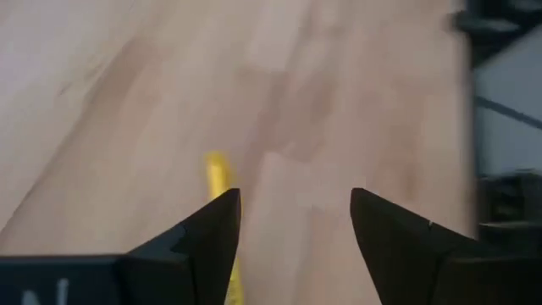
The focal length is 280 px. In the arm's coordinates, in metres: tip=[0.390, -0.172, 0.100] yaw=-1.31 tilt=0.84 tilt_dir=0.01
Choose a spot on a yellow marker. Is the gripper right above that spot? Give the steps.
Yellow marker: at (218, 169)
Going straight down, the gripper lands at: (249, 242)
Error right in the picture: about -0.027 m
Error up in the picture: about 0.052 m
Picture right, in the arm's axes = (cos(yaw), sin(yaw)) = (cos(-1.31), sin(-1.31)) = (0.258, -0.966)
Picture up, in the arm's axes = (-sin(yaw), cos(yaw)) = (0.966, 0.258)
Move = error right * picture right + error up * picture up = -0.027 * (0.258, -0.966) + 0.052 * (0.966, 0.258) = (0.043, 0.039) m
Goal = tip + move = (0.390, -0.172) + (0.043, 0.039) = (0.433, -0.133) m
Length of the move = sqrt(0.043^2 + 0.039^2) = 0.058 m
Lined up (within 0.02 m)? 0.058 >= 0.02, so no
